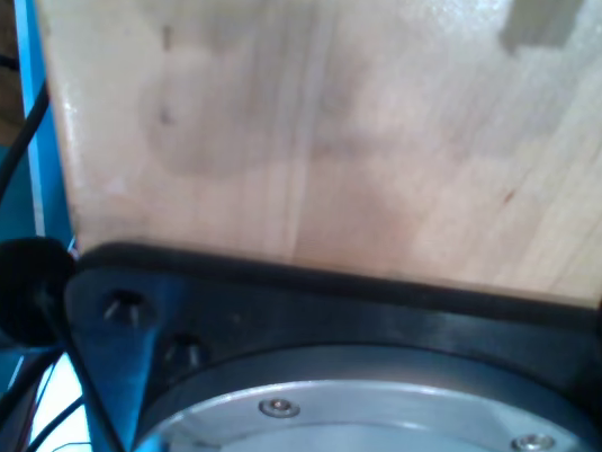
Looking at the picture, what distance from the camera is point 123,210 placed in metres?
0.128

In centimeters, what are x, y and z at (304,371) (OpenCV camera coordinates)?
(0.1, 2.8, 13.4)

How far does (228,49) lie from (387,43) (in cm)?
2.4

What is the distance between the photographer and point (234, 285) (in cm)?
13.4

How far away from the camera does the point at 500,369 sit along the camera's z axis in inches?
5.46

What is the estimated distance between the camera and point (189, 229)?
131mm

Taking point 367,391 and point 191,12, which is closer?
point 191,12

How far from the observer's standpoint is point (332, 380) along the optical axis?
0.133 meters

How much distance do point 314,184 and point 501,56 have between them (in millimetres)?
37

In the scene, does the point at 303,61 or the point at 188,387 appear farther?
the point at 188,387

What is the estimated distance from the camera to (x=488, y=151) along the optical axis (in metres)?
0.114

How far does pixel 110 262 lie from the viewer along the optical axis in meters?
0.134

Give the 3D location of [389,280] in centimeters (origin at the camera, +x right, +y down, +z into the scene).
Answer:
(1.8, 1.1, 13.7)

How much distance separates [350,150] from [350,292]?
0.033 meters

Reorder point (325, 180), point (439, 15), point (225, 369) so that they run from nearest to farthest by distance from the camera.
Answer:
point (439, 15)
point (325, 180)
point (225, 369)

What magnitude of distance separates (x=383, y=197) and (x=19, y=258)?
0.266 feet

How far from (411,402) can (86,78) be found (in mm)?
86

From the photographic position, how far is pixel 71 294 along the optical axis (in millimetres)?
140

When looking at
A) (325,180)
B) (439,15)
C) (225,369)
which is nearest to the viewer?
(439,15)

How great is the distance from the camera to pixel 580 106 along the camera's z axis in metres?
0.107

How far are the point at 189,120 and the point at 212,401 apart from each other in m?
0.061

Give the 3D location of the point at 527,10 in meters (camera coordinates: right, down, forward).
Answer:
(0.031, -0.030, 0.096)

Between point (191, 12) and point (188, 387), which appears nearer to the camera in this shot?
point (191, 12)
